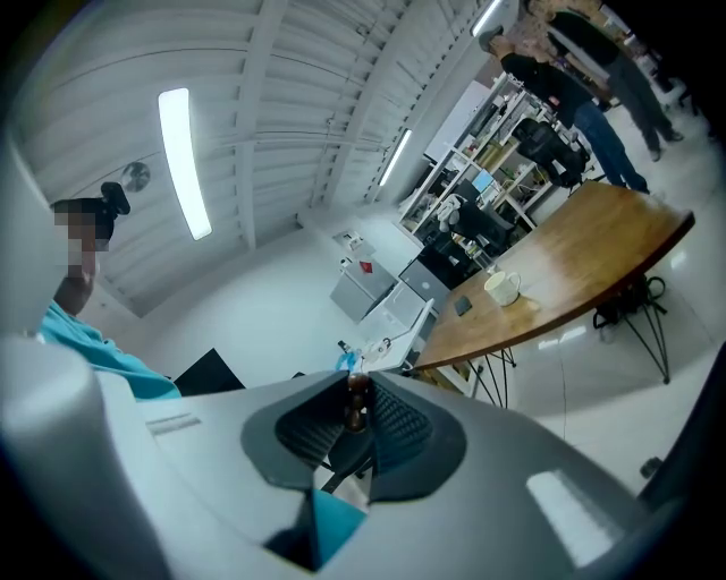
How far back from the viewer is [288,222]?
3.60m

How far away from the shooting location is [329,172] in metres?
3.38

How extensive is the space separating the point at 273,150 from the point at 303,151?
0.60 metres

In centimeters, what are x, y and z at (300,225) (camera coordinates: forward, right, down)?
(372.7, -150.0, -143.0)

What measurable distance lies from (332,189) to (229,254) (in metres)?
2.62

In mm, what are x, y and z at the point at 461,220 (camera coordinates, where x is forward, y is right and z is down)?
(2038, 1298, -900)

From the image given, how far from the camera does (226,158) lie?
156.2 centimetres

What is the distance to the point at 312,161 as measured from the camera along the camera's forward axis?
2.79 m

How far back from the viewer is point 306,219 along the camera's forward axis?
3634 mm

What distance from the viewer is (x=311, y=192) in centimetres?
344.1

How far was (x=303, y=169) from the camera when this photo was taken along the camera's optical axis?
2788 millimetres

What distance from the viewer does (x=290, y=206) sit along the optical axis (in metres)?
3.30

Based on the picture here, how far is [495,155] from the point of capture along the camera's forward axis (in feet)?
8.78

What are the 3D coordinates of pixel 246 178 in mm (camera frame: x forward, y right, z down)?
(1800, -1580, -1464)

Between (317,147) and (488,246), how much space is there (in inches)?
130.68

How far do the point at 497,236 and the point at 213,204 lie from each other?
4.04 meters
